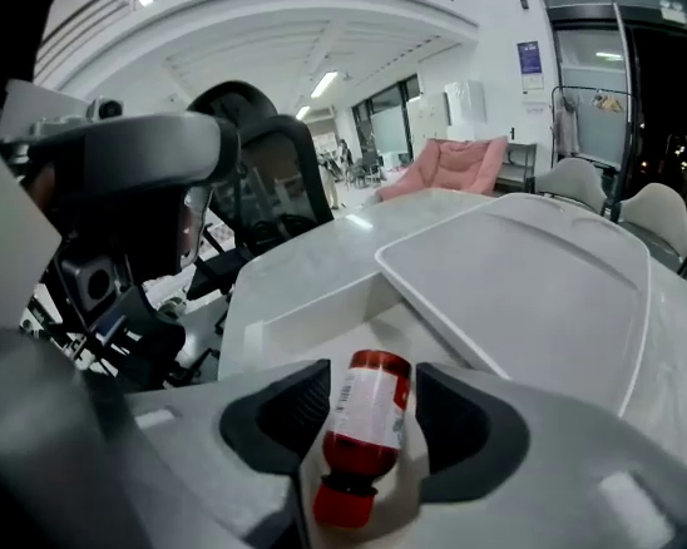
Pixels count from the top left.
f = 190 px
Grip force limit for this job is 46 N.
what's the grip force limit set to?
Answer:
The grip force limit is 46 N.
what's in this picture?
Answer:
A gripper's two dark fingers are on either side of a small red bottle with a white label, over a white table with a pale tray or lid, in a bright room with black chairs and a pink armchair.
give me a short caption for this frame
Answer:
Wrist view of gripper at an office table
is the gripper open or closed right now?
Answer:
Partly open, jaws apart
How far into the scene is the black chair at (277, 167), counting from the camera?
Answer:
Close to 18.1 inches.
